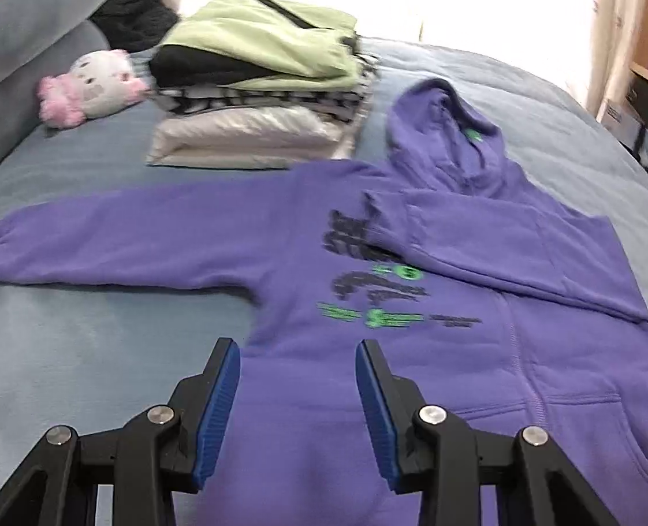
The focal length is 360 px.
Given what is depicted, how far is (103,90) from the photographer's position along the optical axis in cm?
59.2

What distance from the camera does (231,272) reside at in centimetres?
36.7

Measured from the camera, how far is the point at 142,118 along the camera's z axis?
62.7 cm

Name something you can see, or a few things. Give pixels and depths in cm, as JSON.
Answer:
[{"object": "purple hoodie", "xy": [510, 349], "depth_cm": 32.5}, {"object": "pink plush toy", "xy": [95, 86], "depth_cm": 58.0}, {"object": "hood", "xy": [447, 129], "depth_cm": 60.8}]

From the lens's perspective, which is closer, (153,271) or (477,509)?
(477,509)

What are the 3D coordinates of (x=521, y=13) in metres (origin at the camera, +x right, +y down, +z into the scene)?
(0.879, -1.057, 1.079)

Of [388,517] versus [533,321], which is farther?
[533,321]

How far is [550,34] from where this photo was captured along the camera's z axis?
1092 mm

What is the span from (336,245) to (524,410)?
0.263 meters

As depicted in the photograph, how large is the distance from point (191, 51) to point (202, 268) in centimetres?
32.1

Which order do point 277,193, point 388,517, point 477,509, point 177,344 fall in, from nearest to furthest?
point 477,509 < point 388,517 < point 177,344 < point 277,193

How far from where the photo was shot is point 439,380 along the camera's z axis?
0.296 meters

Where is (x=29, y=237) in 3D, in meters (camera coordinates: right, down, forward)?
(-0.409, -0.032, 0.372)

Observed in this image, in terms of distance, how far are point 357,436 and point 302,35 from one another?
51.8 centimetres

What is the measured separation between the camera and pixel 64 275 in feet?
1.093

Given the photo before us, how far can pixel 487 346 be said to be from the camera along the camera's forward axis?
32.5 centimetres

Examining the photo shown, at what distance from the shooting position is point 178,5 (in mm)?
1197

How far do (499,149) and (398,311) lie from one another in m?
0.433
